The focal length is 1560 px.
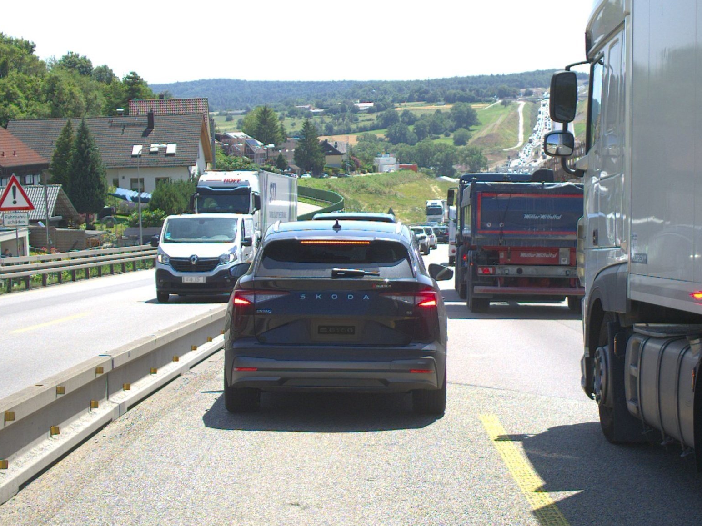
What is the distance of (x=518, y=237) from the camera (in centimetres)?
2797

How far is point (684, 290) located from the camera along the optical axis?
8.37 m

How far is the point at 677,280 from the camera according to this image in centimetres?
856

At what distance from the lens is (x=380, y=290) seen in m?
11.7

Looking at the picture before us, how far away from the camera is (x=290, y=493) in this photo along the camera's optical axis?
909 cm

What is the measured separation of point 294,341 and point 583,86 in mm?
2909

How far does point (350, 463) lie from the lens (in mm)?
10341

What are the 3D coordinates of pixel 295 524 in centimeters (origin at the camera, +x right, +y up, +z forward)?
(-29, -136, 812)

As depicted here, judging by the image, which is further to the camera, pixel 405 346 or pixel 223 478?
pixel 405 346

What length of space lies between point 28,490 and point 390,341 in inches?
145

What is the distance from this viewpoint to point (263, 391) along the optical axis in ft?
39.0

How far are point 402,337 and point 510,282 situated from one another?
18083 millimetres

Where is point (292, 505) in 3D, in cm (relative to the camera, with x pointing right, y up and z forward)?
(-33, -135, 872)

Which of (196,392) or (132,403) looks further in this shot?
(196,392)

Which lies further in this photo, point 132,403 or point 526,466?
point 132,403

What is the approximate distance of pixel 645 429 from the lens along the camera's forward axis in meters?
10.2

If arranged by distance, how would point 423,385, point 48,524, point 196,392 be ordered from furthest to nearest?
point 196,392 > point 423,385 > point 48,524

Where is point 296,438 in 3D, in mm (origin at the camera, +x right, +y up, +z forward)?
(-399, -1276, 11394)

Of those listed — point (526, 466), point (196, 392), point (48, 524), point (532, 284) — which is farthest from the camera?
point (532, 284)

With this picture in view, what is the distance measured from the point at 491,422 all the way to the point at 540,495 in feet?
11.4

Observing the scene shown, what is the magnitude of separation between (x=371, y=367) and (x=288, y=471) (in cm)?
198

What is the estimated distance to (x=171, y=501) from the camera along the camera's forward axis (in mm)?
8861

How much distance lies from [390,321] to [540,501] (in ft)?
10.0
